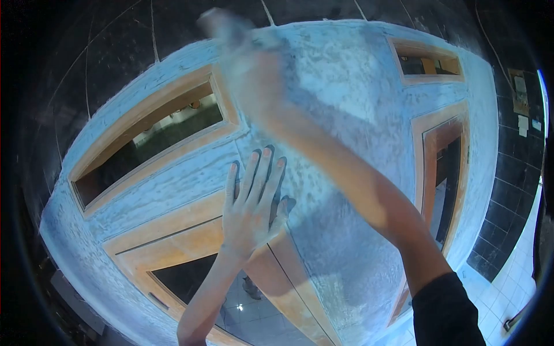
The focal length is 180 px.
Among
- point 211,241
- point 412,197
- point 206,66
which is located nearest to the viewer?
point 206,66

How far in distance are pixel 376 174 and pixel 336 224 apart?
172 mm

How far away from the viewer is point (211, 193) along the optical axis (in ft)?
0.886

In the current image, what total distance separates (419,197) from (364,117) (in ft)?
0.997

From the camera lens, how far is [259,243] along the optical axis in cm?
27.5

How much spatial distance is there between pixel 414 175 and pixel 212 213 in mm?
456

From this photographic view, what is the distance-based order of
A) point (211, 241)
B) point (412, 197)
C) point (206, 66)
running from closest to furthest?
1. point (206, 66)
2. point (211, 241)
3. point (412, 197)

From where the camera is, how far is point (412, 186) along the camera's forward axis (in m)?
0.369

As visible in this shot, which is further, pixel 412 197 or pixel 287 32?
pixel 412 197

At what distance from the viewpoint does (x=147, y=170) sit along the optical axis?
0.234m

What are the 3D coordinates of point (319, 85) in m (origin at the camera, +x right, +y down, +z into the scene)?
(0.053, -0.146, 0.254)

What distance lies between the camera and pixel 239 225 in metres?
0.260

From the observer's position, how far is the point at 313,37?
0.751 feet

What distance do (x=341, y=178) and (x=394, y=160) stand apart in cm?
20.5

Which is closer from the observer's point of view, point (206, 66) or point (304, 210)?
point (206, 66)

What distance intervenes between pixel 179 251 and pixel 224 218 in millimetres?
142

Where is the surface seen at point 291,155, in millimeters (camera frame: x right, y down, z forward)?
(7, -34, 278)

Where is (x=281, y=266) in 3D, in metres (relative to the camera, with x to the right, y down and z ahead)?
(-0.010, 0.194, 0.350)

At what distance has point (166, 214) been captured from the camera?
0.856 ft

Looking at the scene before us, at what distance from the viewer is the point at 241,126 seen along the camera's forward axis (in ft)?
0.827

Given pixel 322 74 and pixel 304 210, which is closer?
pixel 322 74

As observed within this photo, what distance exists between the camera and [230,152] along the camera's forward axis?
25.7cm

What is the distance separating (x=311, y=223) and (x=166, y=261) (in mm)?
327
